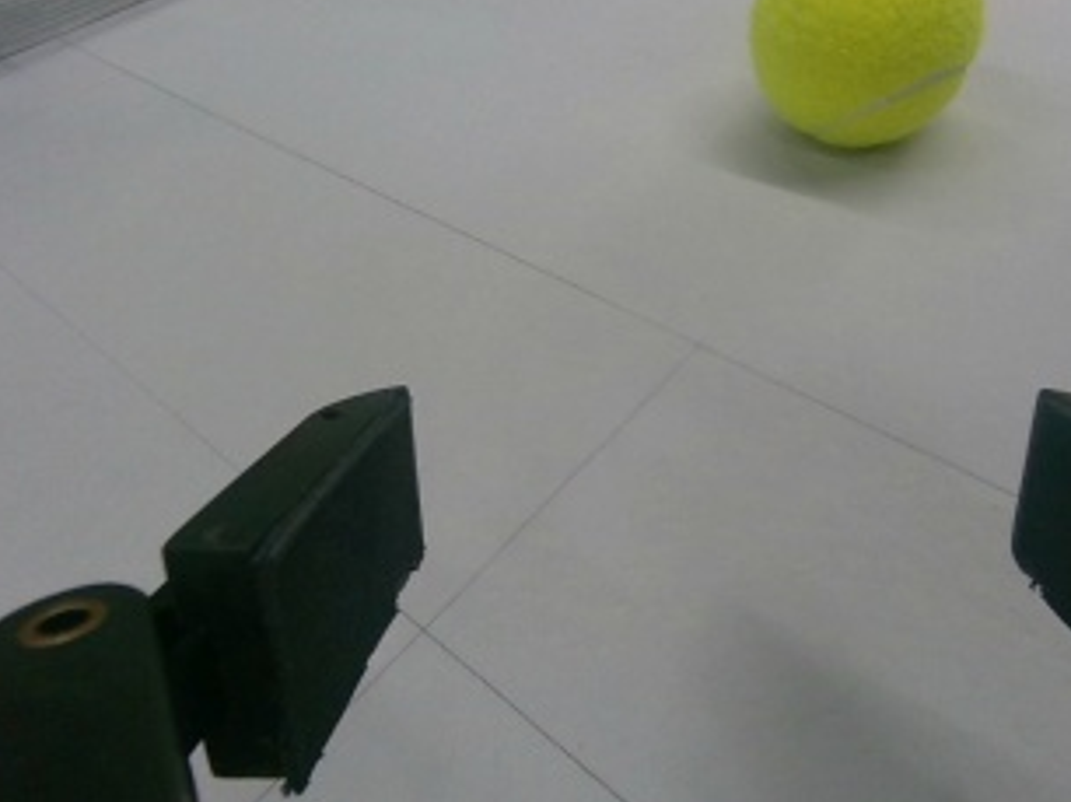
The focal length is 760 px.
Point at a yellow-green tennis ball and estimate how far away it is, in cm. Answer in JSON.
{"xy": [866, 36], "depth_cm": 20.1}
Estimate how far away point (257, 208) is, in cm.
25.0
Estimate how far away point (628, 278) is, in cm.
21.2
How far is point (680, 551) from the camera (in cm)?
15.5
